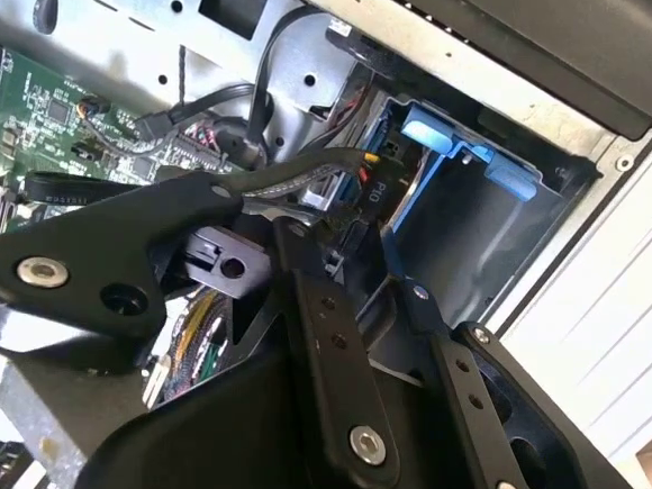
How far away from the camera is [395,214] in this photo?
0.518ft

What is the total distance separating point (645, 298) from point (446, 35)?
31.0 centimetres

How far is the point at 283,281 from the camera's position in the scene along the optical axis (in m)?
0.10

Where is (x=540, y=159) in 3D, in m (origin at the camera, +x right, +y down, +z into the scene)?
(0.071, -0.028, 0.144)

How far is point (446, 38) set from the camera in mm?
118

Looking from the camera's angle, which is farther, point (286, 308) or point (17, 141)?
point (17, 141)

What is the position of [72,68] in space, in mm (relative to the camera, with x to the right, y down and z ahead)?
(-159, -111, 283)

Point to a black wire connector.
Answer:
(367,192)

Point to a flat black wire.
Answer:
(261, 183)

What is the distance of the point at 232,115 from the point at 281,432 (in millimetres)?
242

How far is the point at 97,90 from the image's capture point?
0.29 meters

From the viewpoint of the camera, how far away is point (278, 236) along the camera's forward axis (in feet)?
0.36

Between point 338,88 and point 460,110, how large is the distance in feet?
0.23

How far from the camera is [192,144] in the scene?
0.28 m

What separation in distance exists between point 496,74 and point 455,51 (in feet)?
0.04

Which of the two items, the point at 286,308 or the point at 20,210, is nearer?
the point at 286,308

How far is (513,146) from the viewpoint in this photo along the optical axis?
14.2 centimetres

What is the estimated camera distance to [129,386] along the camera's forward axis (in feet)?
0.23

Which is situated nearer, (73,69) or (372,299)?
(372,299)
